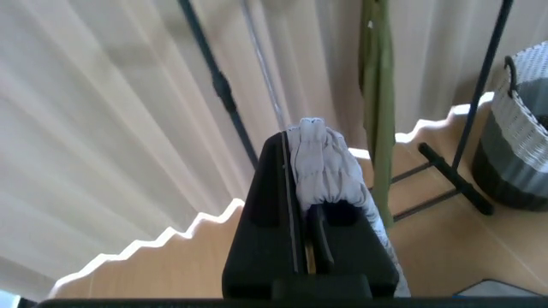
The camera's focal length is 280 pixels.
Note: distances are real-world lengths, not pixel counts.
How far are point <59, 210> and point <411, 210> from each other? 1381 millimeters.
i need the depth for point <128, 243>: 1345 millimeters.
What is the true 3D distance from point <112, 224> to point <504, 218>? 1566 millimeters.
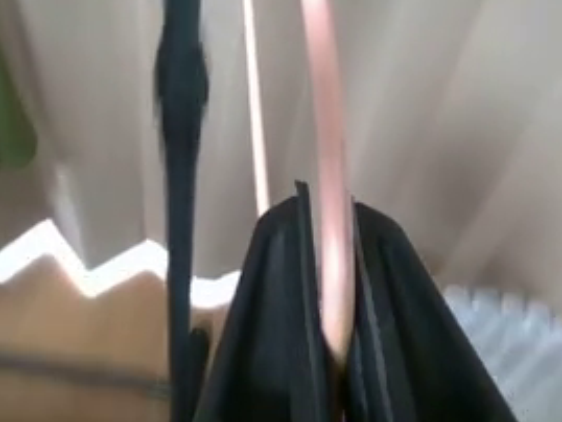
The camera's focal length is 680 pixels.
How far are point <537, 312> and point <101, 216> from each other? 696 millimeters.
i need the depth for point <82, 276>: 1119 millimeters.
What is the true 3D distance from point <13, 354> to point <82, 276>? 163 millimeters.
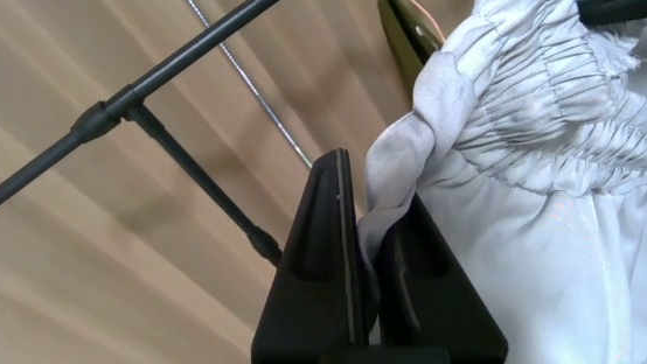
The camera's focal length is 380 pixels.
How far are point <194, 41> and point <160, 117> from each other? 349 millimeters.
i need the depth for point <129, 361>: 1018 millimeters.
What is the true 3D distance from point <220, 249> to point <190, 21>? 534 millimeters.
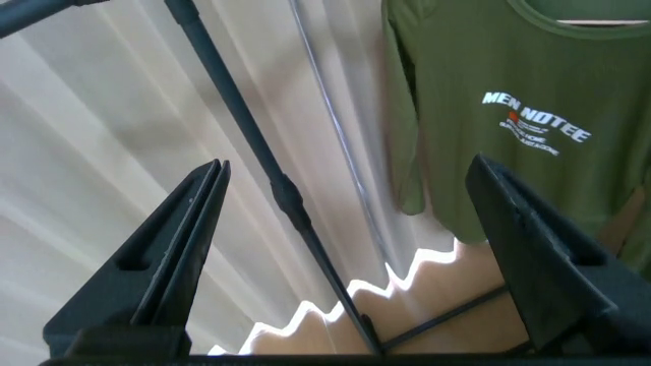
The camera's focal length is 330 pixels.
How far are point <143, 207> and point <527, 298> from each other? 797 millimeters.
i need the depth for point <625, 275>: 96 millimeters.
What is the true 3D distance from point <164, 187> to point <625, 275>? 730 millimeters.
